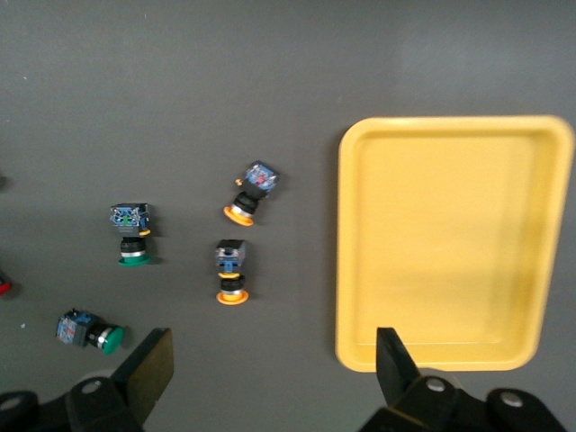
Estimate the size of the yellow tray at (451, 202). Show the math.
Actual span ≈ 26.9 cm
Opposite edges: (338, 242), (555, 245)
Span in pixels = √((555 - 338)² + (245 - 242)²) = 217 px
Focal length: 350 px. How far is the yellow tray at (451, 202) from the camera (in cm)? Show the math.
Depth = focal length × actual span / span in pixels = 350 × 26.9 / 217 = 43.4 cm
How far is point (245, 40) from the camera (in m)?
0.402
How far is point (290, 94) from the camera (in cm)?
41.6
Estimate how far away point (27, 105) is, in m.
0.427
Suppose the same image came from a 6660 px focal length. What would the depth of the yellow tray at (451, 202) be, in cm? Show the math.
Depth = focal length × actual span / span in pixels = 6660 × 26.9 / 217 = 825.6 cm
